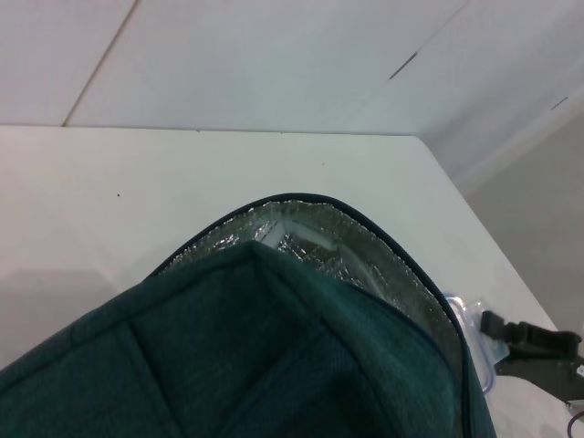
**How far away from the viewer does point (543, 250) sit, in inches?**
About 58.3 in

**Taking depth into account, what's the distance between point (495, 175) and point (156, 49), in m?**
About 1.277 m

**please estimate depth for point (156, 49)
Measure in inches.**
About 16.6 in

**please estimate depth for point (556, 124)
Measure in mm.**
About 1340 mm

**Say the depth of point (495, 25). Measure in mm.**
About 681 mm

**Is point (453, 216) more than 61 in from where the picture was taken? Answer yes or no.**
No

